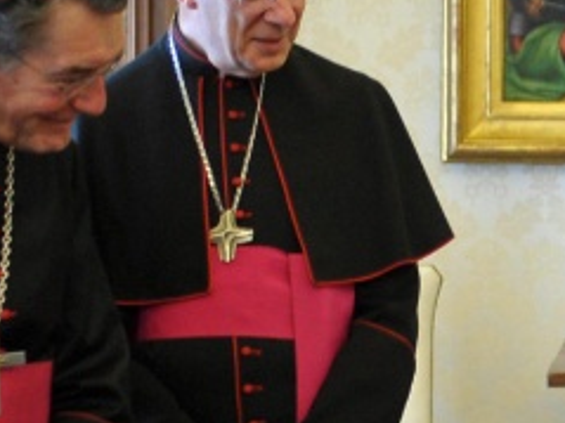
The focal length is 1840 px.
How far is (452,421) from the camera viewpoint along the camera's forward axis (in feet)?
20.0

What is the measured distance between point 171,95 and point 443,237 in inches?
21.4

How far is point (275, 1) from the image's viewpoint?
2973 mm

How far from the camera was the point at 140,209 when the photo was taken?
308 cm

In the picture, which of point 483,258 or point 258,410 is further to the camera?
point 483,258

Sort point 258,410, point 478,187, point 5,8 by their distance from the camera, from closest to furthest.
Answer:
point 5,8 < point 258,410 < point 478,187

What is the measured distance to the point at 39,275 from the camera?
8.28 feet

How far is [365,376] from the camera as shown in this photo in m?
3.00

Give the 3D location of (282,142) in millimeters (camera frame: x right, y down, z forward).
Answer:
(0, -116, 3134)

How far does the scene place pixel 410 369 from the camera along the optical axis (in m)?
3.08

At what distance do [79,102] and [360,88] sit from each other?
0.90 m

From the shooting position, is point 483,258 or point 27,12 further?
point 483,258

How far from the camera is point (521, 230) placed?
19.9ft

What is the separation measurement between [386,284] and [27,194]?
30.7 inches

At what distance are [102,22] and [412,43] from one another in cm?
367

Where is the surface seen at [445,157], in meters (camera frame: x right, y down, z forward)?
(0.53, -0.18, 5.98)

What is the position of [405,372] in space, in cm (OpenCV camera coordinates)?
(21, 27, 306)

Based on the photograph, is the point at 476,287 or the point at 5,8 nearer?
the point at 5,8

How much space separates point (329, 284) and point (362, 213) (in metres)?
0.15

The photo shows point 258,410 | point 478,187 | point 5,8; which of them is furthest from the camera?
point 478,187

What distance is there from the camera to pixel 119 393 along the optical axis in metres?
2.63

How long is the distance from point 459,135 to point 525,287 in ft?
1.82

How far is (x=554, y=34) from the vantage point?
594 cm
